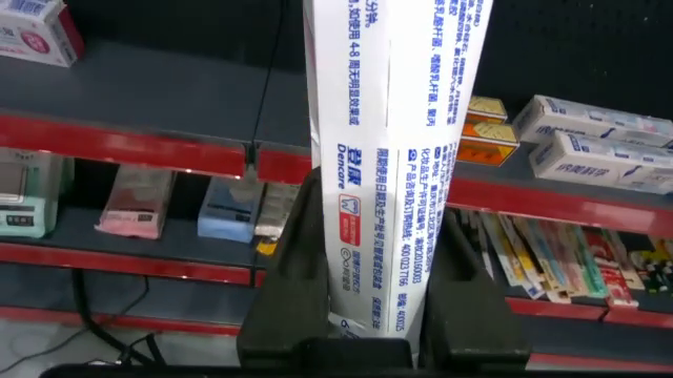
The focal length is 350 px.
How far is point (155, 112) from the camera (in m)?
0.406
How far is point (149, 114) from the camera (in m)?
0.404
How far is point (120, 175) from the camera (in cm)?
76.3
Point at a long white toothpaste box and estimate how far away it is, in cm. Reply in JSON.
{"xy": [578, 159], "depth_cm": 41.8}
